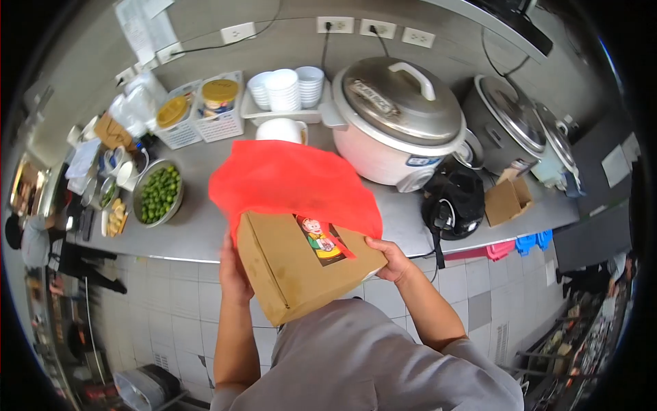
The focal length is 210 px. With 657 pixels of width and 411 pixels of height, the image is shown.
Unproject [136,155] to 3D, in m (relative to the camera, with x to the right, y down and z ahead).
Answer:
(-0.895, -0.252, 0.677)

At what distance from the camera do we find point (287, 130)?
2.094 feet

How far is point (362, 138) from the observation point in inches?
18.74

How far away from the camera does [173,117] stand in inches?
21.92

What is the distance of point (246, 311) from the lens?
1.167 feet

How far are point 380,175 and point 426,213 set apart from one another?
199 mm

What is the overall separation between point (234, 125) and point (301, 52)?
0.384m

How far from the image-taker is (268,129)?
635mm

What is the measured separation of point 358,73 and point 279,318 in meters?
0.566

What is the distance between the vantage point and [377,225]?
17.69 inches

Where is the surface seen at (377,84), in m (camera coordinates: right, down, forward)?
(0.125, -0.293, 0.427)

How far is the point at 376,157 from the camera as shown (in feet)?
1.692

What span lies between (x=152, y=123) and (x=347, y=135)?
2.527 feet

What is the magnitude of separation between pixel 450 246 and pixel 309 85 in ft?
2.411

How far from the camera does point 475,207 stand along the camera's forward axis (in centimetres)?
56.4

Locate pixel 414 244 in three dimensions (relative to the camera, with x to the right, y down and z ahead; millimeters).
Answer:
(277, 112, 600)

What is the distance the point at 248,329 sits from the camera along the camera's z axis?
355mm

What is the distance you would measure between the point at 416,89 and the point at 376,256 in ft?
1.364
